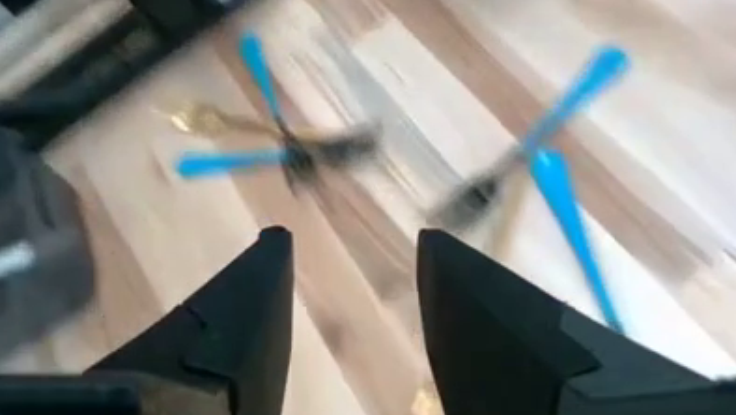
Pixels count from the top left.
I need to center on the blue handle at (x=550, y=171). Shift left or right? -> Right
What forward distance along the approach axis separates the fingertips from the blue handle at (x=550, y=171)? -> 25.4 cm
